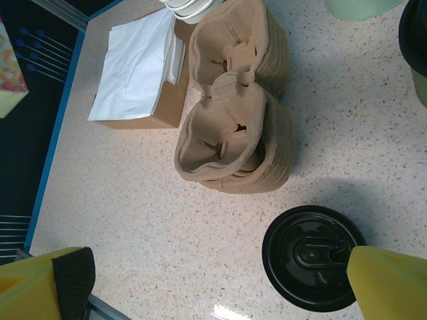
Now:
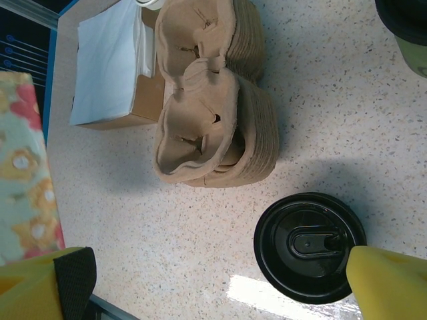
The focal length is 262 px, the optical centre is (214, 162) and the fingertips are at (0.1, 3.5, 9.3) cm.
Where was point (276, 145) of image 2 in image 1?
[292, 158]
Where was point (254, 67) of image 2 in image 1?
[278, 86]
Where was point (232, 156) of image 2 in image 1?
[252, 163]
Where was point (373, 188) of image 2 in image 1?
[378, 209]
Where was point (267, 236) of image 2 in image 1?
[275, 243]
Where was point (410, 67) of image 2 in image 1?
[422, 103]
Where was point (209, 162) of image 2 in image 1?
[232, 164]
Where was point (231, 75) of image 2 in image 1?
[260, 89]
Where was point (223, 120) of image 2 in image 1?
[249, 128]
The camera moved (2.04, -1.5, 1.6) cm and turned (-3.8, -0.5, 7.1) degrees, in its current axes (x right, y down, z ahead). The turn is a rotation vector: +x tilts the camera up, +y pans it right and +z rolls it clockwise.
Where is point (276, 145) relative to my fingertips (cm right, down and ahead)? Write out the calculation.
In image 1: (292, 158)
Lens distortion: small
Corrected for the turn = (292, 158) rotated by (3.8, 0.5, -7.1) degrees = (293, 131)
Shift in x = 293 - 276 = 17 px
Pixels from centre = 293 - 214 = 79 px
Depth = (focal length * move right - pixels from centre * move ahead) / shift = (262 * 2.04 - 79 * 1.6) / 17 = (534.48 - 126.4) / 17 = 408.08 / 17 = 24.0 cm
Right of the camera = (x - centre x) * depth / focal length = (276 - 214) * 24.0 / 262 = 5.7 cm
Down from the camera = (y - centre y) * depth / focal length = (145 - 162) * 24.0 / 262 = -1.6 cm
Offset = (right, down, depth) - fingertips = (5.7, -1.6, 24.0) - (0.1, 3.5, 9.3) = (5.6, -5.1, 14.7) cm
Between the fingers? no
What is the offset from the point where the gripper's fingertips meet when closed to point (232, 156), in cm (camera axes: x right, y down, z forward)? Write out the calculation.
In image 1: (252, 163)
Lens distortion: small
Corrected for the turn = (252, 163) rotated by (3.8, 0.5, -7.1) degrees = (253, 141)
Shift in x = 253 - 232 = 21 px
Pixels from centre = 253 - 214 = 39 px
Depth = (focal length * move right - pixels from centre * move ahead) / shift = (262 * 2.04 - 39 * 1.6) / 21 = (534.48 - 62.4) / 21 = 472.08 / 21 = 22.5 cm
Right of the camera = (x - centre x) * depth / focal length = (232 - 214) * 22.5 / 262 = 1.5 cm
Down from the camera = (y - centre y) * depth / focal length = (156 - 162) * 22.5 / 262 = -0.5 cm
Offset = (right, down, depth) - fingertips = (1.5, -0.5, 22.5) - (0.1, 3.5, 9.3) = (1.4, -4.0, 13.2) cm
Between the fingers? no
